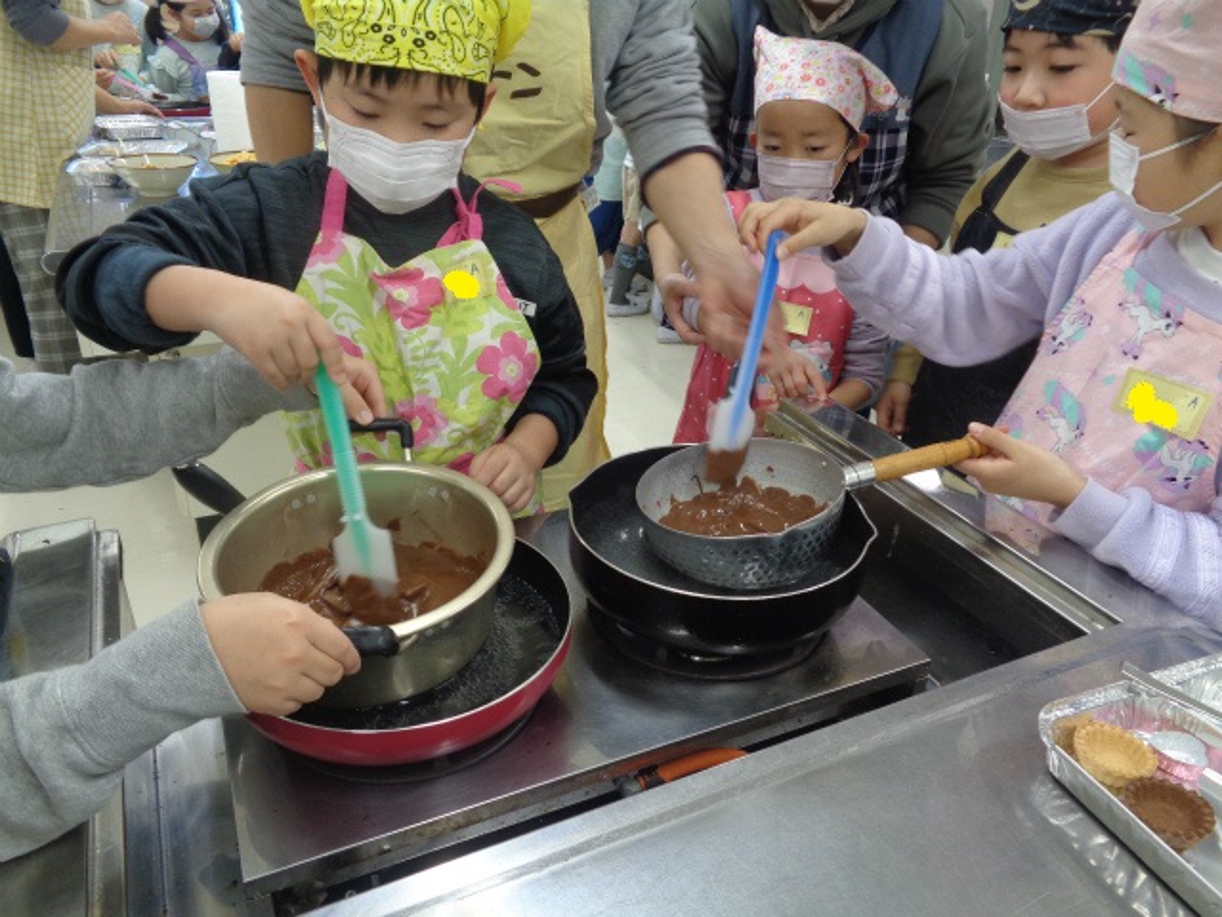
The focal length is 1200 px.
By my estimate, the black frying pan @ [692, 598] is 36.4 inches from the camera.
The actual distance between the metal bowl @ [421, 520] and the spot at pixel [925, 556] is close to 18.9 inches.
The metal bowl @ [421, 520] is at a depth of 40.8 inches.
Of the red frying pan @ [455, 698] and the spot at pixel [925, 556], the one nearer the lens is the red frying pan @ [455, 698].
